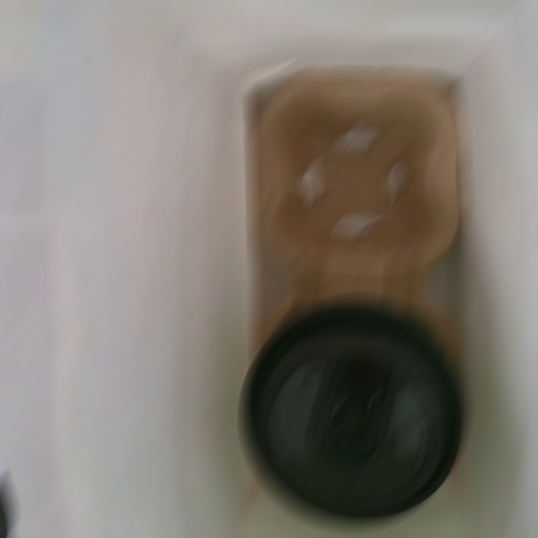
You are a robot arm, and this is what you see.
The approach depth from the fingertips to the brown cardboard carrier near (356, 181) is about 24.1 cm.
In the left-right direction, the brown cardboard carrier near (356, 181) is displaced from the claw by 4.1 cm to the right.
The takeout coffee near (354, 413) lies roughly 12.8 cm from the fingertips.
